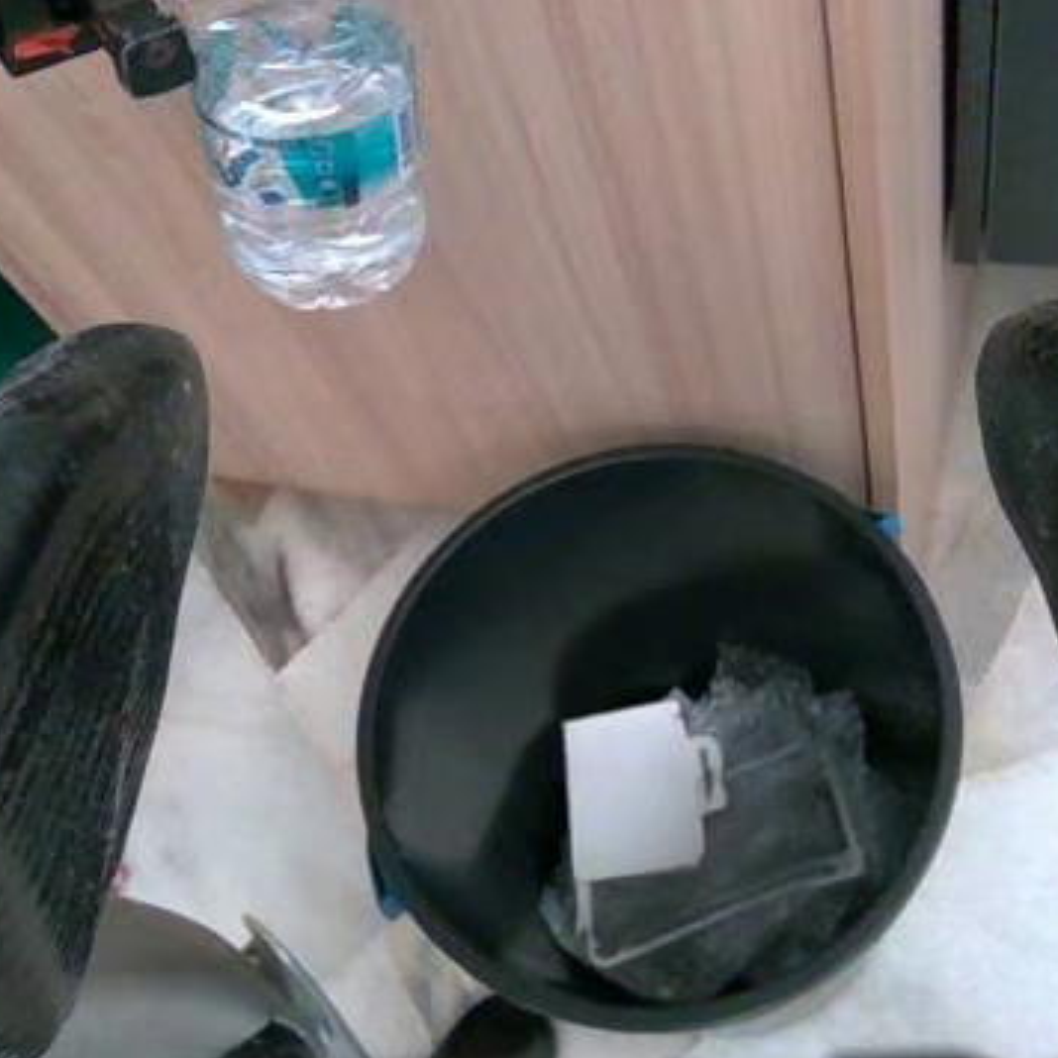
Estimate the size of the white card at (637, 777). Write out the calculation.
Actual span ≈ 8.6 cm
Edges: (623, 711), (657, 871)
Span in pixels = √((657 − 623)² + (871 − 711)²) = 164 px
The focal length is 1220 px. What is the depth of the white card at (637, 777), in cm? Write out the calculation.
Distance from the camera = focal length × actual span ÷ span in pixels = 1220 × 8.6 ÷ 164 = 64.0 cm
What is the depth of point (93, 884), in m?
0.076
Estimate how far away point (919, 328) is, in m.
0.604
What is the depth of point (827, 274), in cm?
52.5
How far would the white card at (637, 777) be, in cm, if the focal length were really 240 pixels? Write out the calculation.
Distance from the camera = focal length × actual span ÷ span in pixels = 240 × 8.6 ÷ 164 = 12.6 cm
